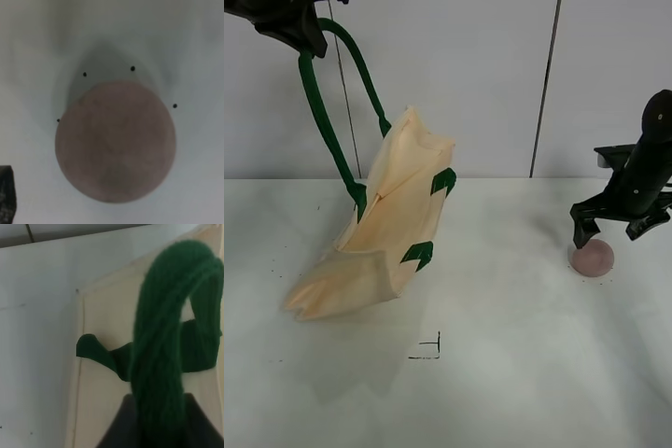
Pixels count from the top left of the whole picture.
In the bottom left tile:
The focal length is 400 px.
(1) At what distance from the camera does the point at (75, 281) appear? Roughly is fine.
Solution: 505 mm
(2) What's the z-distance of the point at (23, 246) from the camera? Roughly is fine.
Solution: 514 mm
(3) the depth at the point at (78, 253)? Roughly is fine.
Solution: 513 mm
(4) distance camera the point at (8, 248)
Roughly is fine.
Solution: 513 mm
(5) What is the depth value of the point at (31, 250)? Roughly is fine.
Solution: 513 mm
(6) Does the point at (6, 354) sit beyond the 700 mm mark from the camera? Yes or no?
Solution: no
